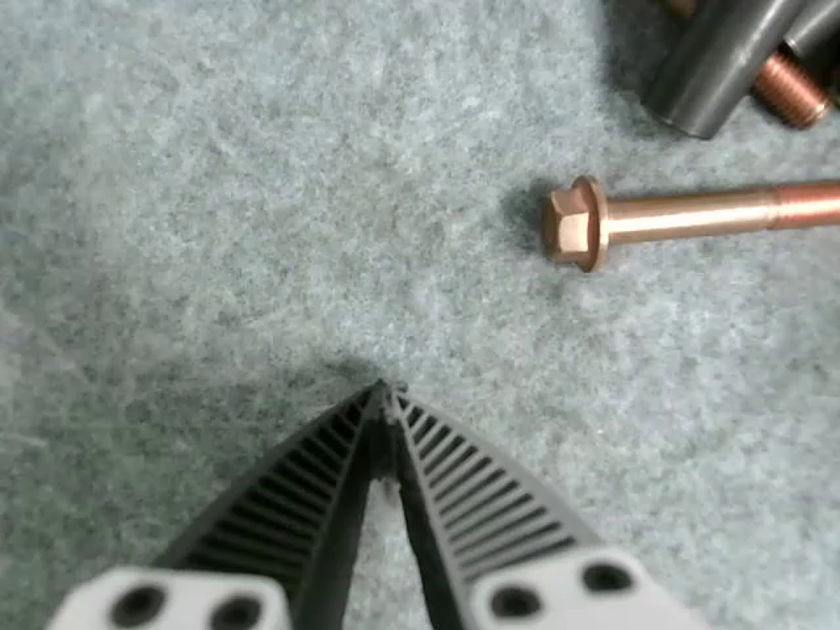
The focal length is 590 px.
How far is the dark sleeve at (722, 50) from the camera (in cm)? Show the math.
Actual size: about 1.6 cm
Edge pixels: (688, 25), (755, 74)
Size in the image = sqrt((755 - 688)^2 + (74 - 25)^2) = 83 px
Distance from the camera = focal length * actual size / size in the image = 590 * 1.6 / 83 = 11.4 cm
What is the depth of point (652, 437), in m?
0.128
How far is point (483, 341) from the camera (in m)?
0.131
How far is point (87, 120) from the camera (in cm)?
14.0
